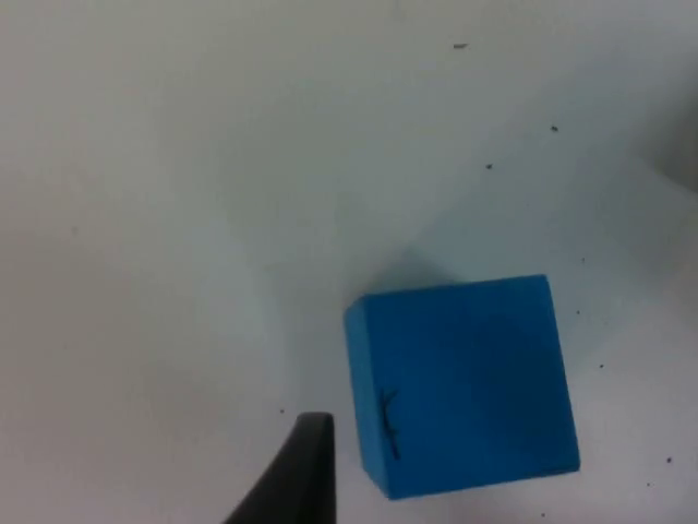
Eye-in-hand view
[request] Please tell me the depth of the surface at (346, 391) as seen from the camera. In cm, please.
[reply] 21.2 centimetres.
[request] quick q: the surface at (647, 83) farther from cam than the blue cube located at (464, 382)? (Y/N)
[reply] Y.
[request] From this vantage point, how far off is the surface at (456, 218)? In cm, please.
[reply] 22.5 centimetres.
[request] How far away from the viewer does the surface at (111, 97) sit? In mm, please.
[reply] 222 millimetres.
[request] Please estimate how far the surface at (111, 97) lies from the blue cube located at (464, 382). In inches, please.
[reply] 5.8 inches.
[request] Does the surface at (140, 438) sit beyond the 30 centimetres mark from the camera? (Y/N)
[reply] N.
